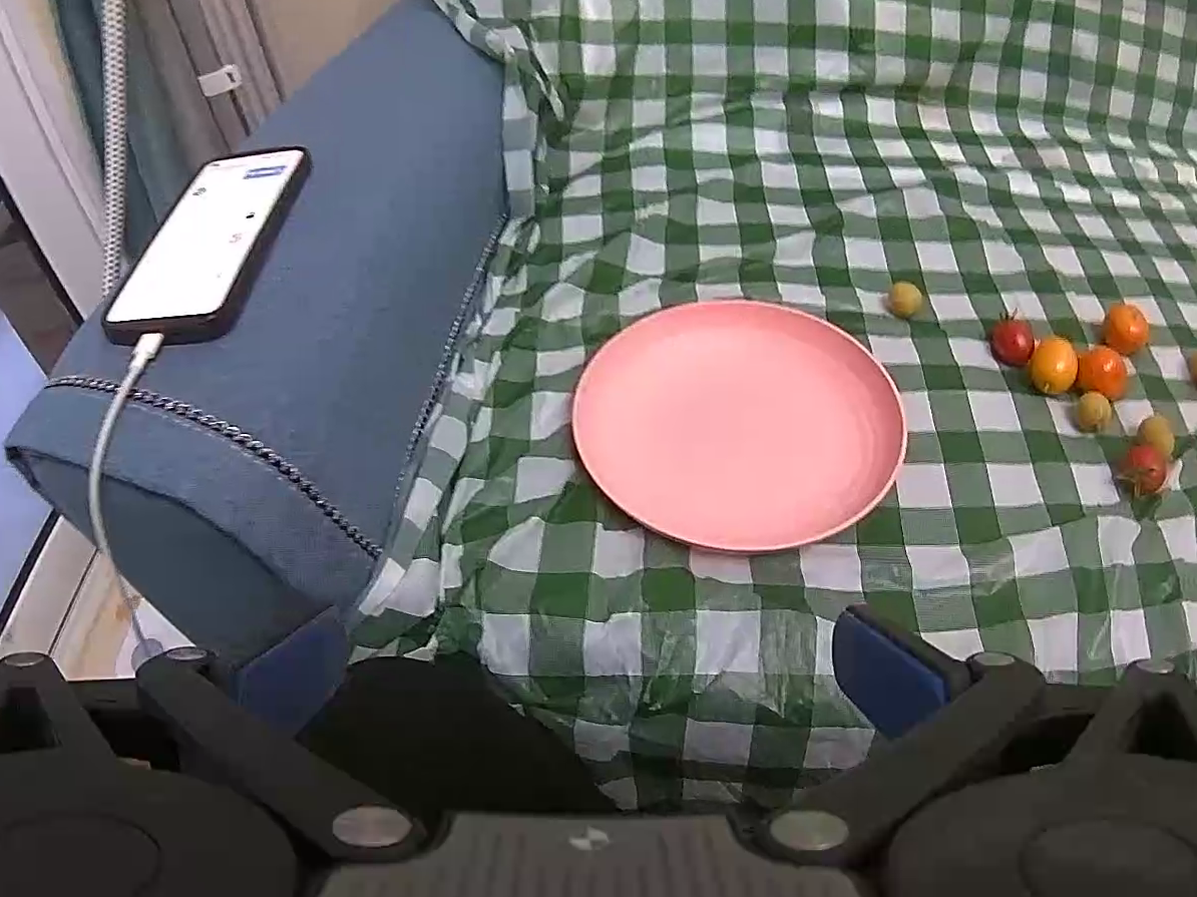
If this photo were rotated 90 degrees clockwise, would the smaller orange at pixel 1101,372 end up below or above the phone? below
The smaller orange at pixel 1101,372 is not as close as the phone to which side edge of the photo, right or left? left
